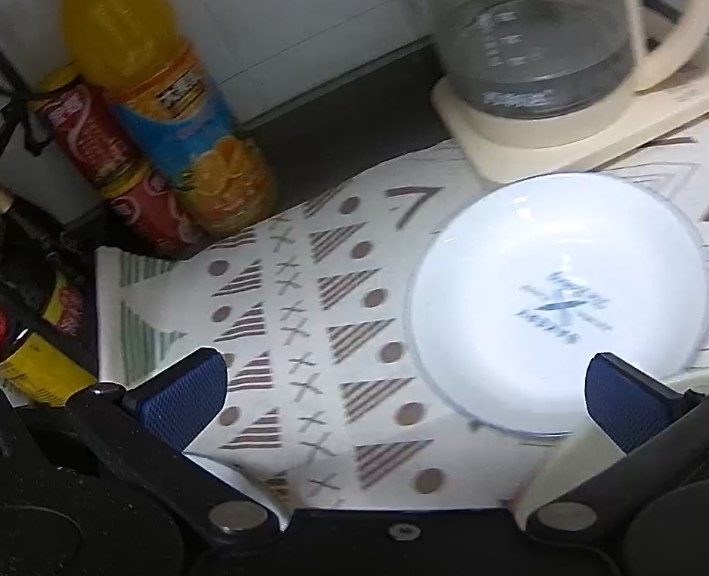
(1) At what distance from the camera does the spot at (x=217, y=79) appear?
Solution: I'd estimate 465 mm.
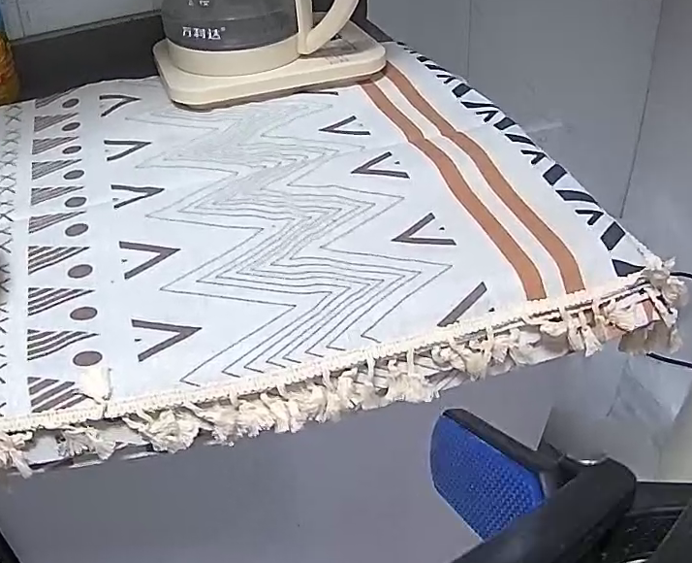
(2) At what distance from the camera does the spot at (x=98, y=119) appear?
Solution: I'd estimate 654 mm.
